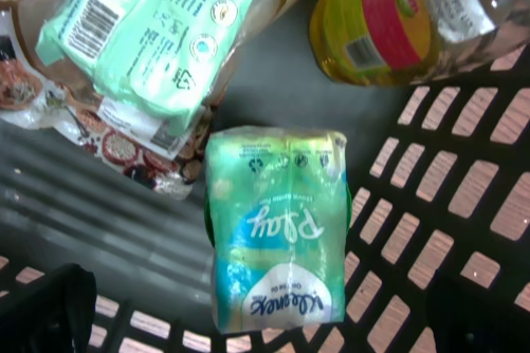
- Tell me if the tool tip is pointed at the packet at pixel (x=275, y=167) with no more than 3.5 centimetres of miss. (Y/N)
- Y
